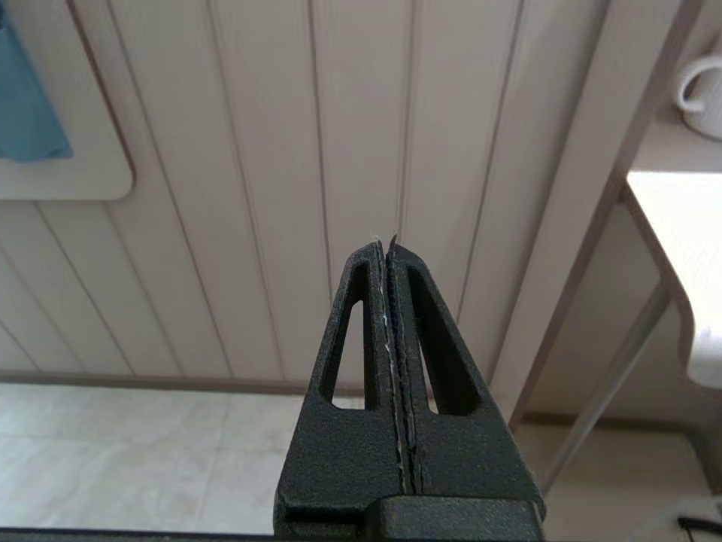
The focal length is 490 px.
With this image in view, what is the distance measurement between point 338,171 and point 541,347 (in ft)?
1.236

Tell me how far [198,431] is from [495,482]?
1067 millimetres

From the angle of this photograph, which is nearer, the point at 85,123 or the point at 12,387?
the point at 85,123

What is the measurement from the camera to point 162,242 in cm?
79.9

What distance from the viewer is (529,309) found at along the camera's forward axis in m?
0.757

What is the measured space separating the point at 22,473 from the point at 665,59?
50.21 inches

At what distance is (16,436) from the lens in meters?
1.038

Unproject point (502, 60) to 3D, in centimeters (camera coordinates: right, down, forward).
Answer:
(16.8, -24.9, 58.4)

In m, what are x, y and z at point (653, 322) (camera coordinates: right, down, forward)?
(0.265, 0.047, 0.446)

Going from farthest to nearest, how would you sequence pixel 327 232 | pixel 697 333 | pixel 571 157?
pixel 327 232
pixel 571 157
pixel 697 333

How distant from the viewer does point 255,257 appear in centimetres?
81.5

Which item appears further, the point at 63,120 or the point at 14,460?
the point at 14,460

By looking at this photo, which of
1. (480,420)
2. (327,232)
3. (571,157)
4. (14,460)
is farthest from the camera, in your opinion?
(14,460)

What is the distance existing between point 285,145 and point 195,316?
425 millimetres

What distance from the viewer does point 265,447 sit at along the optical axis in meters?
0.996

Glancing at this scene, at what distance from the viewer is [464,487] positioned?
0.229 feet

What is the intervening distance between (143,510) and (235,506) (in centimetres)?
18.1

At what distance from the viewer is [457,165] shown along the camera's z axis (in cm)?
68.3

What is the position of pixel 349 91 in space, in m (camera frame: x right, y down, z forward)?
(-0.015, -0.227, 0.616)

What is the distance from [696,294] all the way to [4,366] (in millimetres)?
1315

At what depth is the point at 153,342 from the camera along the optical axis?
3.253 ft

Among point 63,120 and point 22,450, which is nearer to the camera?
point 63,120

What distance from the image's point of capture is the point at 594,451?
1019 millimetres
